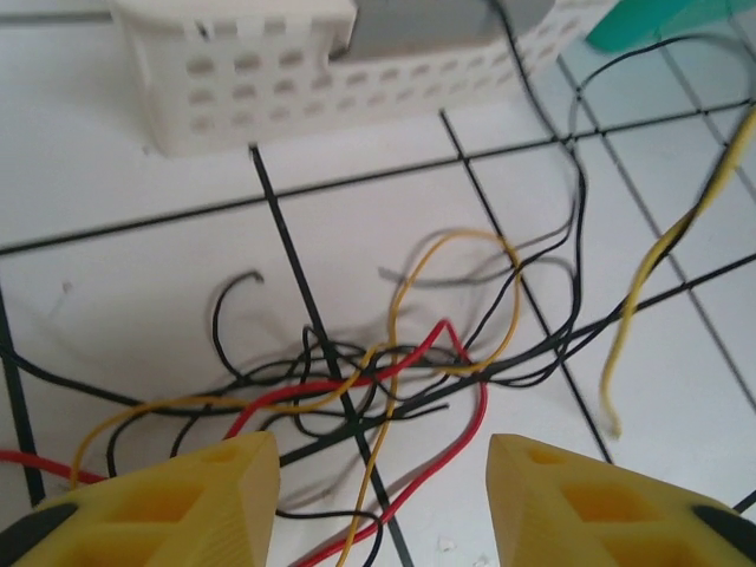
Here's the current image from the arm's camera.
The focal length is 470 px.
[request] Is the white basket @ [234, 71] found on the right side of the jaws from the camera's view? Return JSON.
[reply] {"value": false}
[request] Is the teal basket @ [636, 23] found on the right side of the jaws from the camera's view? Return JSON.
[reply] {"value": true}
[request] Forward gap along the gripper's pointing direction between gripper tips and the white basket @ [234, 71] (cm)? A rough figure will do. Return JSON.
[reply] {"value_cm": 9}
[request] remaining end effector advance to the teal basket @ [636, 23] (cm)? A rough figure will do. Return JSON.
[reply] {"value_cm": 24}
